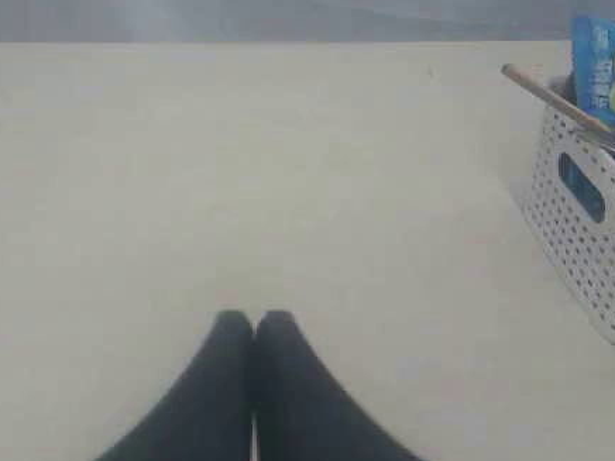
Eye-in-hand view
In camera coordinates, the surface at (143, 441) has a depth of 3 inches.
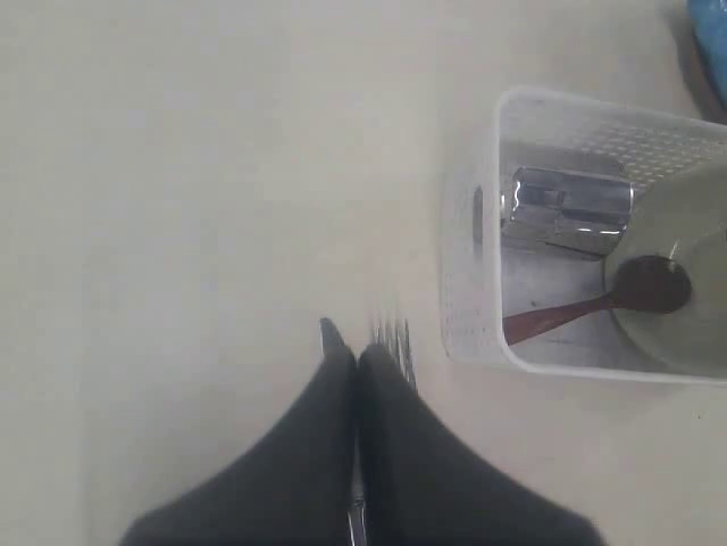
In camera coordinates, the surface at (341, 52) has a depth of 15 inches.
